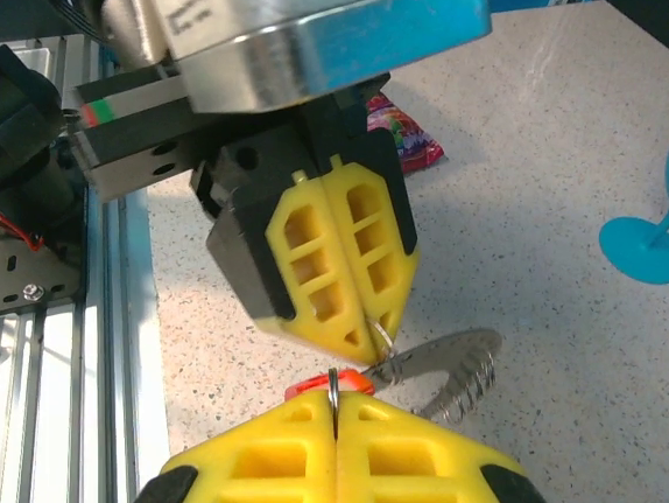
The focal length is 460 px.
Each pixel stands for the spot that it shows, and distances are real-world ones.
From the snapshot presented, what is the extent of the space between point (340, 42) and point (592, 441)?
0.352 m

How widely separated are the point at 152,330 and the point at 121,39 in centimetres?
27.3

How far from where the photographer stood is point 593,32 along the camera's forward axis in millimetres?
646

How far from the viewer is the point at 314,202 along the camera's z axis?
0.122 metres

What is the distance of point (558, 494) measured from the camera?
29.8 cm

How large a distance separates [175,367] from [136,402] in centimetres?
3.5

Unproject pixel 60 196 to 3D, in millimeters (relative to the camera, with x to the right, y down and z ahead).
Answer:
(-230, -46, 377)

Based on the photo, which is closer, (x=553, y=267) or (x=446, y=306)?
(x=446, y=306)

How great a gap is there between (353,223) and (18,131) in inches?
11.60

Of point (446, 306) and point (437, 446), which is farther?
point (446, 306)

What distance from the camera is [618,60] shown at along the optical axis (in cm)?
60.5

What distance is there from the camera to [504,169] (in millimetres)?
472

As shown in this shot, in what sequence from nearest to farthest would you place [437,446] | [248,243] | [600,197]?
[437,446] → [248,243] → [600,197]

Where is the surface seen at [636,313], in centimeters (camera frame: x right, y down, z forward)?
(25.1, 5.1, 37.9)

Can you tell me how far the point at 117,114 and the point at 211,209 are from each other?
5.5cm

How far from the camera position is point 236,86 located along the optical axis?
6.6 centimetres

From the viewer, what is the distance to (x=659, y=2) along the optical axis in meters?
0.631

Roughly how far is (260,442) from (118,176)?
0.075m

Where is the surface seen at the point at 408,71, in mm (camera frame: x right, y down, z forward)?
(93, -225, 568)

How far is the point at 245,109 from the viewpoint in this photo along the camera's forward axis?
67 mm

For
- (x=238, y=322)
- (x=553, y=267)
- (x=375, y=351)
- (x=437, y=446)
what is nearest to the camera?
(x=437, y=446)

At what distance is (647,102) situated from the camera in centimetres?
55.1

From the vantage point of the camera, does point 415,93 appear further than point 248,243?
Yes
